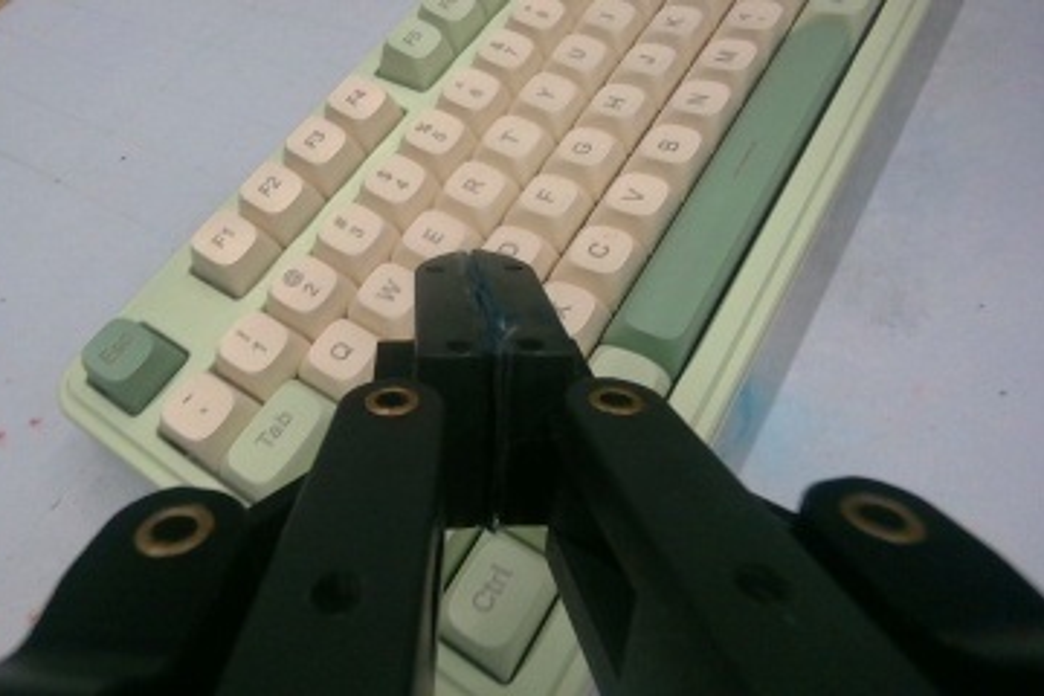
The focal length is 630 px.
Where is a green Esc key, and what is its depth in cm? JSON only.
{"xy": [134, 361], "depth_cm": 14.7}
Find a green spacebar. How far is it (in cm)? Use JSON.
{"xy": [662, 314], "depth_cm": 13.7}
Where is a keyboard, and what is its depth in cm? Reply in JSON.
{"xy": [616, 140], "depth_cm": 16.4}
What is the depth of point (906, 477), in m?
0.137
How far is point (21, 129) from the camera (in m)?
0.276
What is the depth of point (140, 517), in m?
0.061
